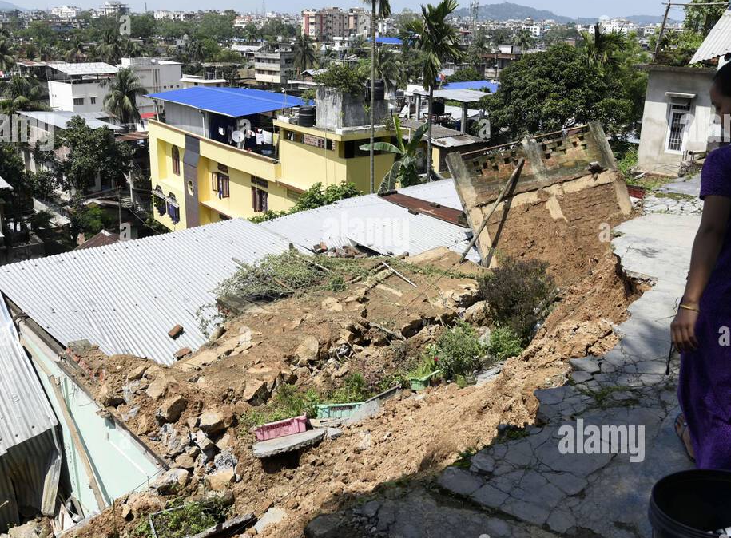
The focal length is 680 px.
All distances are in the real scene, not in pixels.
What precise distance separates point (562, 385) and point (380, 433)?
154cm

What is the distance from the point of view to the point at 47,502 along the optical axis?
833 cm

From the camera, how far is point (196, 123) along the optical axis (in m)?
29.8

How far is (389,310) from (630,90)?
25724 mm

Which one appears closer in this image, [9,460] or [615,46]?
[9,460]

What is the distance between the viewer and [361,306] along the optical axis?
360 inches

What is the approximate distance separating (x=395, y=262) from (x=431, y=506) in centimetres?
725

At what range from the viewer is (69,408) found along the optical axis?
27.4 ft

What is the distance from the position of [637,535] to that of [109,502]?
19.6 ft

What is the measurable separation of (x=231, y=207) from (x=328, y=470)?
25.5 metres

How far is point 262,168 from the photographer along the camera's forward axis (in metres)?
26.9

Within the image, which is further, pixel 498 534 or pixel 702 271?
pixel 498 534

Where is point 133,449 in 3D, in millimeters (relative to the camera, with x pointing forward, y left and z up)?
(6858, 2353, -1831)

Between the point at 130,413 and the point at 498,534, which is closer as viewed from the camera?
the point at 498,534

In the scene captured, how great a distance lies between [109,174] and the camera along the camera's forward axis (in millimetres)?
35643

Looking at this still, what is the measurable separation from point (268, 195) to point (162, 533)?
23.0m

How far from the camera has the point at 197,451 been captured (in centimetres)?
626

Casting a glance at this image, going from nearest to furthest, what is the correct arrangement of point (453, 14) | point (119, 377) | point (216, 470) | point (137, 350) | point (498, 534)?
point (498, 534) < point (216, 470) < point (119, 377) < point (137, 350) < point (453, 14)

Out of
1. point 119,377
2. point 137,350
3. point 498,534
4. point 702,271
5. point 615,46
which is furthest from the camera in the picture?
point 615,46

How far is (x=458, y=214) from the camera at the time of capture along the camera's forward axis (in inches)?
550

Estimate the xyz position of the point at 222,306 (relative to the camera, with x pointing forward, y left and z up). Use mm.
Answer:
(10165, 2144, -556)

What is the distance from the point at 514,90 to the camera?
2893 centimetres

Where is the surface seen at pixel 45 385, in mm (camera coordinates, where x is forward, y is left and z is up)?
(9001, 4255, -1553)
